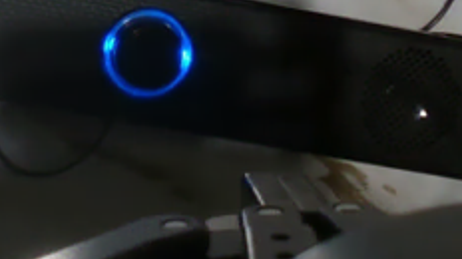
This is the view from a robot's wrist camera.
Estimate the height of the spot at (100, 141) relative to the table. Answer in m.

approximately 0.000 m

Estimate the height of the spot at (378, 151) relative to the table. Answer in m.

approximately 0.058 m

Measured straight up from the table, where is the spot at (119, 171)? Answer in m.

approximately 0.000 m

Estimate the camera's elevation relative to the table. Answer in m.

approximately 0.413 m

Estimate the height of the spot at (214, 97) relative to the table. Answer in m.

approximately 0.057 m

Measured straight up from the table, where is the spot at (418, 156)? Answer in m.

approximately 0.059 m

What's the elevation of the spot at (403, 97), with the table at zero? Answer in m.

approximately 0.058 m

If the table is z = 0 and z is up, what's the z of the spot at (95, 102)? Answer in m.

approximately 0.058 m

